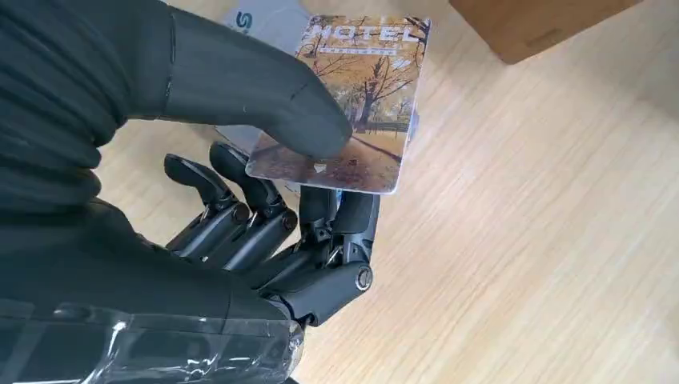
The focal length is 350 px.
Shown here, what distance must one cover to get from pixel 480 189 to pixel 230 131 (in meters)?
0.176

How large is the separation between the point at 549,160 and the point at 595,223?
6.7cm

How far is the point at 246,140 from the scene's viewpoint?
0.700 ft

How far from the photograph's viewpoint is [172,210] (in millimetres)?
210

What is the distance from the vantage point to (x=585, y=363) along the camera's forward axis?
277mm

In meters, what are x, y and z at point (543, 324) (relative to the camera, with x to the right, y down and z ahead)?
(0.158, 0.101, 0.267)

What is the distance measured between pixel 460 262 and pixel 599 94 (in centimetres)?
17.3

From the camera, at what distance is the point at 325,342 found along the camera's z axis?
23.0 cm

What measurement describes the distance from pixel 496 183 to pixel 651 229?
0.151 m

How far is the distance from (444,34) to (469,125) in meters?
0.065

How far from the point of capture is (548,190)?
26.1 cm

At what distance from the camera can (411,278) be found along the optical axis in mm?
241

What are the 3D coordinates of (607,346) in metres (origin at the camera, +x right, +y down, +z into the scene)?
(0.219, 0.125, 0.281)

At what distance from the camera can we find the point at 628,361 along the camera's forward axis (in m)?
0.286

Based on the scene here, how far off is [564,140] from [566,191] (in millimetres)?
39

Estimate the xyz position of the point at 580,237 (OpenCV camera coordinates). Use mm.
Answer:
(189, 34, 270)

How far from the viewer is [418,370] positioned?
0.807 feet

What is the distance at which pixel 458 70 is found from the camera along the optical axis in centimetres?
24.2
